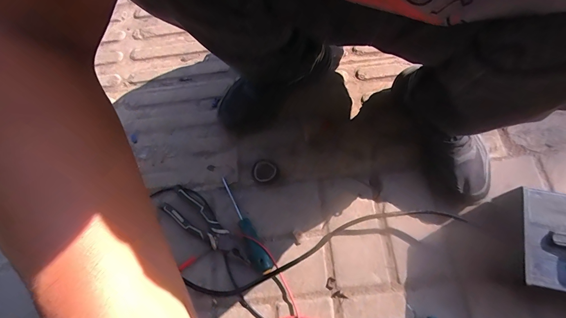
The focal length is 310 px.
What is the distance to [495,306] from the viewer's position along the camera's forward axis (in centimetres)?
48.8

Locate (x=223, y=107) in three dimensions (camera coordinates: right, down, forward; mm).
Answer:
(-114, -99, 597)

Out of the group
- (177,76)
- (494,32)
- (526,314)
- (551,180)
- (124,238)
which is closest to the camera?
(124,238)

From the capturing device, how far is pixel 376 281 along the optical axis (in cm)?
51.2

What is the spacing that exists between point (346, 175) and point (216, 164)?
0.819 feet

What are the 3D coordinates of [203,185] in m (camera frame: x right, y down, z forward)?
(-0.151, 0.051, 0.589)

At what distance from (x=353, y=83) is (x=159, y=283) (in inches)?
22.91

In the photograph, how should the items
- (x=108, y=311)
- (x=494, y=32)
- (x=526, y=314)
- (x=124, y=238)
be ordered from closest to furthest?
(x=108, y=311), (x=124, y=238), (x=494, y=32), (x=526, y=314)

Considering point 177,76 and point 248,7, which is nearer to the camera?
point 248,7

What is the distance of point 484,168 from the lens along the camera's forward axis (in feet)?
1.710

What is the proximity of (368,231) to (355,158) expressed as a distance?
0.135 metres

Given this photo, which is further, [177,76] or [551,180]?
[177,76]

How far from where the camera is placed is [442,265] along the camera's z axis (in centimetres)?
51.2

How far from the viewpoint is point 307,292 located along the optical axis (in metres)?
0.513

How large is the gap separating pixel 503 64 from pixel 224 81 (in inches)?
20.58

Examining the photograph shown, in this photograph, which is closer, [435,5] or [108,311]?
[108,311]

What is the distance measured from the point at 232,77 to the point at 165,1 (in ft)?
1.355

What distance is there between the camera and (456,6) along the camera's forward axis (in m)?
0.252

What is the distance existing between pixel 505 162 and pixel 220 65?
59.7 cm

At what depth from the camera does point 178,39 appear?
72.2 cm

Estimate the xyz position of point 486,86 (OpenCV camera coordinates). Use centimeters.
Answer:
(19.3, -6.9, 29.6)

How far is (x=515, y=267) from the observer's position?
500 mm

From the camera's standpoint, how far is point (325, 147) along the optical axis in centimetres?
60.1
